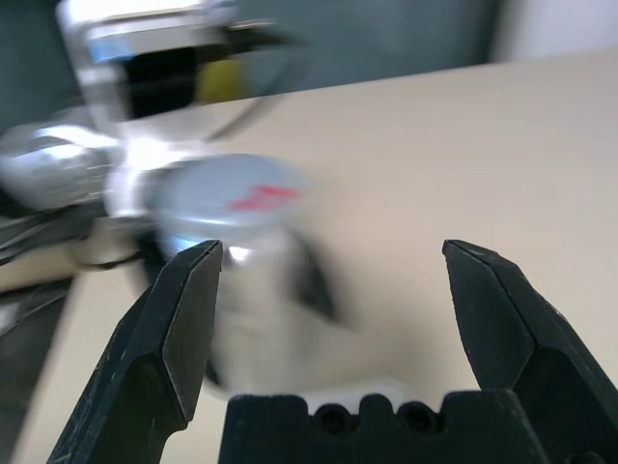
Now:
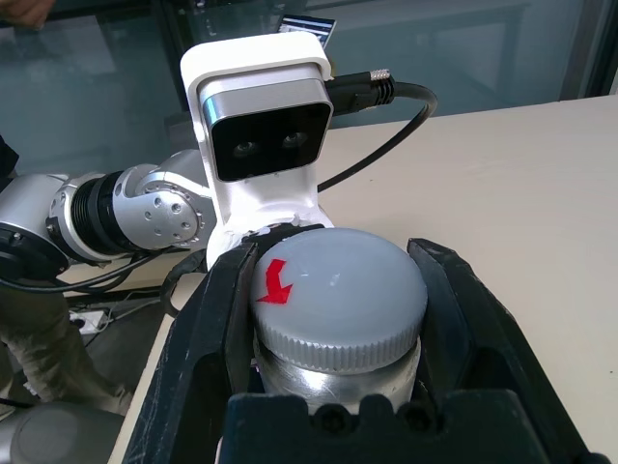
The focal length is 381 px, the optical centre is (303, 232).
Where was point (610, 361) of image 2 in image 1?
hidden
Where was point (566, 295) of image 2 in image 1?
[435, 226]
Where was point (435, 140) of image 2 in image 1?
[332, 107]
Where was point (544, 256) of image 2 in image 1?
[419, 198]
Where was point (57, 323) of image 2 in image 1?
out of view
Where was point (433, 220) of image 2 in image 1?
[329, 177]
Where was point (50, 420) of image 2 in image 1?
out of view
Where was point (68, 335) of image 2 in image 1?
out of view
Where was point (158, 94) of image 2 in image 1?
[41, 68]
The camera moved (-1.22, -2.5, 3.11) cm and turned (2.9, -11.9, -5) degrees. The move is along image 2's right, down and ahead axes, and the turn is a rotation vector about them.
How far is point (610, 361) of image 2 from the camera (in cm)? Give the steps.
Same point in image 1: hidden, so can't triangulate
Estimated depth ≈ 25.9 cm
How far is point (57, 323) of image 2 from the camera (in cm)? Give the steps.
Same point in image 1: out of view, so can't triangulate
Estimated depth ≈ 77.2 cm
